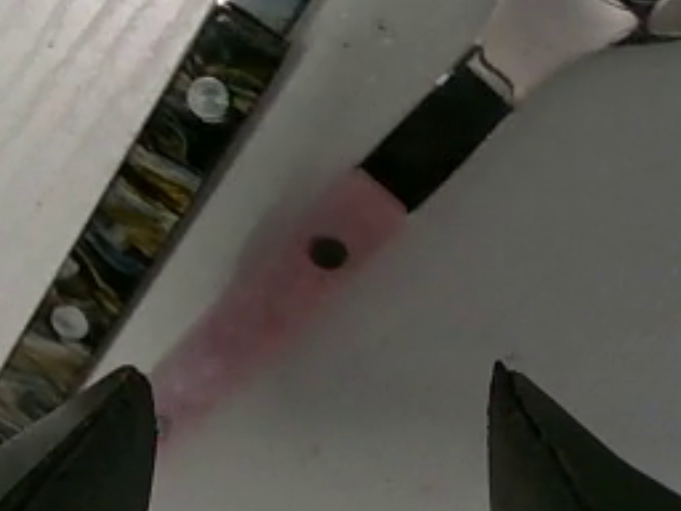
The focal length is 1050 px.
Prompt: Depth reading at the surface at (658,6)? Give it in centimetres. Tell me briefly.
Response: 13.9 centimeters.

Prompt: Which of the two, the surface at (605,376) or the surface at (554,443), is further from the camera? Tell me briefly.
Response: The surface at (605,376) sits farther back.

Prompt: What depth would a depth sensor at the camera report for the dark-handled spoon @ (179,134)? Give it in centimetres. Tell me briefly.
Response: Roughly 15.2 centimeters.

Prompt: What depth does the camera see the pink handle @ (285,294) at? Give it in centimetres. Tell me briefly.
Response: Looks like 16.9 centimeters.

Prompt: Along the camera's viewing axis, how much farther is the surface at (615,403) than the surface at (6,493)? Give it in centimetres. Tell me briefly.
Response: By about 7.7 centimeters.

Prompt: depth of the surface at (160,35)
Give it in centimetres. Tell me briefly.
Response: Somewhere near 15.7 centimeters.

